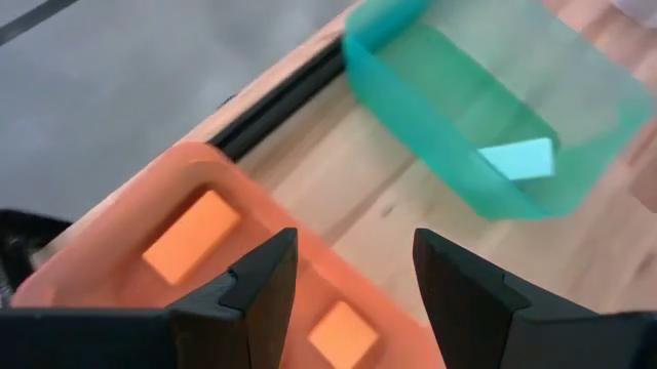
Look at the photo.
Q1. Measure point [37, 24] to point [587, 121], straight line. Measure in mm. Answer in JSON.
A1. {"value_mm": 1701}

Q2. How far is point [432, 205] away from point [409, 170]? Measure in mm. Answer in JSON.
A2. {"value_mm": 32}

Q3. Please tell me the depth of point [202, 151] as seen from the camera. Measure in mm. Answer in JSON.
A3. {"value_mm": 191}

